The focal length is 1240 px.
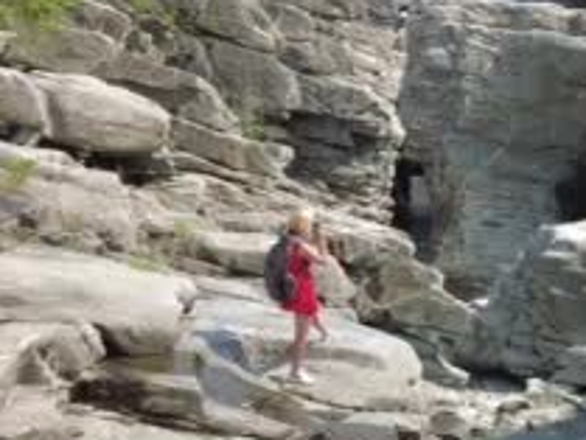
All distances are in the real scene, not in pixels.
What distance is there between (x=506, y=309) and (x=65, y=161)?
14679 mm

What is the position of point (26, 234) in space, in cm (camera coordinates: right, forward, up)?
(-231, 1123, -12)

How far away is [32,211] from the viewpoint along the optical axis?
11280 mm

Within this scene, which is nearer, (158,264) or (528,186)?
(158,264)

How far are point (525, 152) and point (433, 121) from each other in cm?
275

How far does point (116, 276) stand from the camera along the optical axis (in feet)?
34.9

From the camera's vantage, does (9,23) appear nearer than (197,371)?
No

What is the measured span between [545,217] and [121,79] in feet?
67.7

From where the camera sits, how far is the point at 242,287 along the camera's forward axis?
12336mm

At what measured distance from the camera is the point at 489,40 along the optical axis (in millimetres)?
33724

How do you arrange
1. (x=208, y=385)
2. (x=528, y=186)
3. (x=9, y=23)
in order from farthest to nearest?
(x=528, y=186), (x=9, y=23), (x=208, y=385)

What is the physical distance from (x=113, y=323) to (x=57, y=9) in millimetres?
6915

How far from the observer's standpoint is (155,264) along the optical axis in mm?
11940

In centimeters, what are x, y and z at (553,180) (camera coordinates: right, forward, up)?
(739, 3456, 111)

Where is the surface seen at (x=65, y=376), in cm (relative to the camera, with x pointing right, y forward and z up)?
(-158, 903, -111)

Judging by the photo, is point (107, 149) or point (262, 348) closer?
point (262, 348)

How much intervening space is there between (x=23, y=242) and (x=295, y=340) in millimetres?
2616

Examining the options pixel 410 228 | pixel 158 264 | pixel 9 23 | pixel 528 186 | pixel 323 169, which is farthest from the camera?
pixel 410 228

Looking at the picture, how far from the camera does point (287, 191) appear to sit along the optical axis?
16.5 m

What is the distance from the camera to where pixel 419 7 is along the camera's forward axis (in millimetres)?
35397

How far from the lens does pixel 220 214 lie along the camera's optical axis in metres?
14.8

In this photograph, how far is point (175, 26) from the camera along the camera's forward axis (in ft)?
59.0

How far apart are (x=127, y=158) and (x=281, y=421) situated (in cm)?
488
